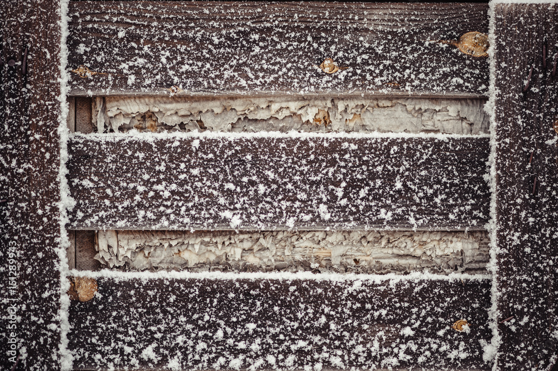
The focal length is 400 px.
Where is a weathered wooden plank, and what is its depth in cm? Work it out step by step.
Pixel: (278, 183)
Edge pixels: (71, 180), (486, 183)
Size in pixels = √((486 − 71)² + (183 − 180)²) = 415 px
Physical size ≈ 44.0 cm
Distance = focal length × physical size ÷ size in pixels = 400 × 44.0 ÷ 415 = 42.4 cm
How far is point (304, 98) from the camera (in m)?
0.43
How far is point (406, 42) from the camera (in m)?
0.42
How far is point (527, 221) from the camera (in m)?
0.41
